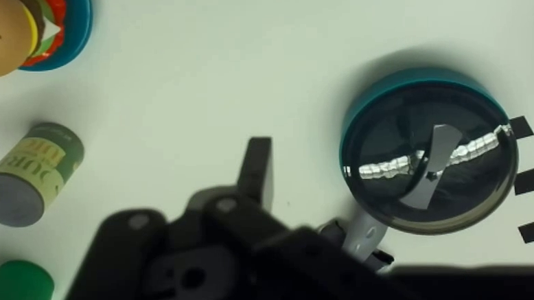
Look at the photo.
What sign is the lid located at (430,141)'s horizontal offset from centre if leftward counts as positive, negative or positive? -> negative
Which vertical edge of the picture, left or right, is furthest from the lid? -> left
